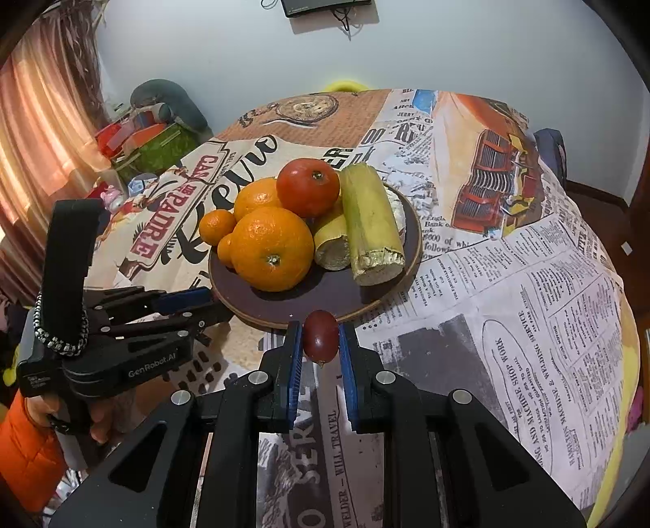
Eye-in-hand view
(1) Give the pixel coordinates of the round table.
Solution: (507, 284)
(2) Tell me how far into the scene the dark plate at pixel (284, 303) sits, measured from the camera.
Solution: Somewhere near 191 mm.
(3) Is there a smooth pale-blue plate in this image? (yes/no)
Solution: no
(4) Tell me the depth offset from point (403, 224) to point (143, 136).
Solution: It's 834 mm farther away.
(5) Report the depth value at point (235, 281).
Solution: Close to 212 mm.
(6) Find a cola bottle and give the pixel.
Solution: I'd need a view that shows the cola bottle, and this one doesn't.
